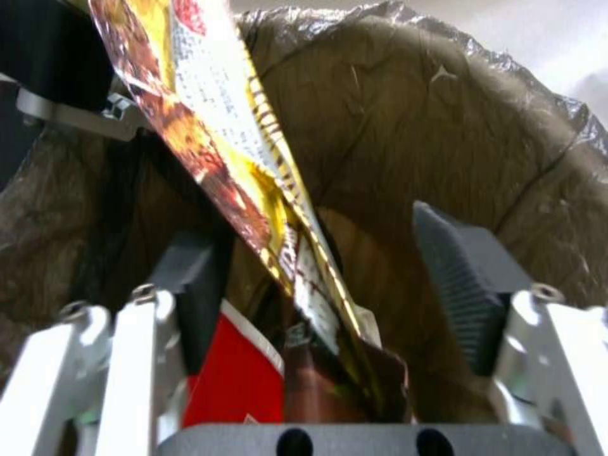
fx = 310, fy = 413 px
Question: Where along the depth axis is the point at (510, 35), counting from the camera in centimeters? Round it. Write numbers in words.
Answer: Thirty-one centimetres

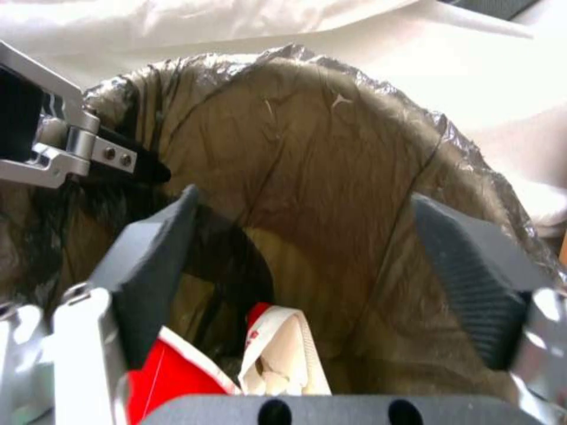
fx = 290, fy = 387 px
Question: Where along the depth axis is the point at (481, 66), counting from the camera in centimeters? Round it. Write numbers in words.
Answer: Thirty-nine centimetres

